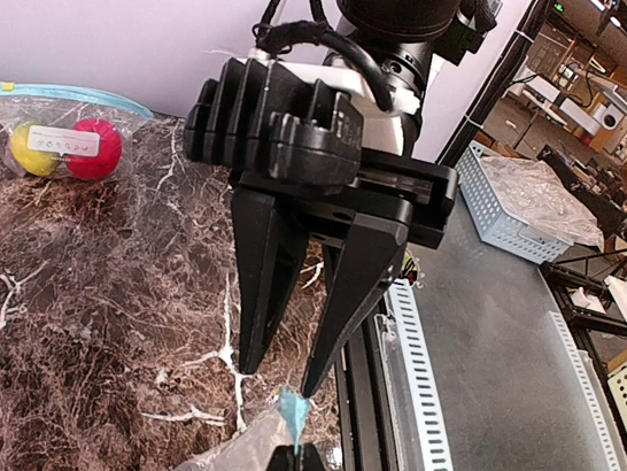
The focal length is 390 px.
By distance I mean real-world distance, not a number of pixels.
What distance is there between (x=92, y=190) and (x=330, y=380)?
1.162 ft

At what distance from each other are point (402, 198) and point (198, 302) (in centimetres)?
28.3

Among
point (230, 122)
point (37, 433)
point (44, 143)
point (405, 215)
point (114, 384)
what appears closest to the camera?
point (230, 122)

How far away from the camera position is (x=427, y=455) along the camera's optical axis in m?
0.345

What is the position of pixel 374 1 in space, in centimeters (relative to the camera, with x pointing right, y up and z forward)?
(2.6, 9.5, 14.1)

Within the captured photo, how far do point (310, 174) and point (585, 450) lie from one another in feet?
2.013

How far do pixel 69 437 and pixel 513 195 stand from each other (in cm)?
79.2

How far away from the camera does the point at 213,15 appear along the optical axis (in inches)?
22.57

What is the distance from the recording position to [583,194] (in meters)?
2.938

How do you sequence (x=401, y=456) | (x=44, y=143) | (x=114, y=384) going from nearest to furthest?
(x=114, y=384), (x=401, y=456), (x=44, y=143)

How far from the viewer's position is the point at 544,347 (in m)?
0.549

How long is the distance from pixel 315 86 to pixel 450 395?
0.423 m

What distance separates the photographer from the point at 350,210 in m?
0.147

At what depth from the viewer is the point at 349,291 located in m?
0.147

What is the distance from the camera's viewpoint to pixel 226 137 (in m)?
0.077

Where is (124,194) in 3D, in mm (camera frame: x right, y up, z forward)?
(-231, 52, 443)

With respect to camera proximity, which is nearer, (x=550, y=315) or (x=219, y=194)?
(x=219, y=194)

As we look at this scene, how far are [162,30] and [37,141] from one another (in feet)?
1.092

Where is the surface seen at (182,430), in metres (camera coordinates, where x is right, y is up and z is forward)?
(-0.106, -0.159, 0.282)

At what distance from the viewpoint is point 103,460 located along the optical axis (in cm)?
23.6

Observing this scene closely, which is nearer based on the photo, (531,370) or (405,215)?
(405,215)

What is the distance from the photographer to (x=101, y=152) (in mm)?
402

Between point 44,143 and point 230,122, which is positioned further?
point 44,143
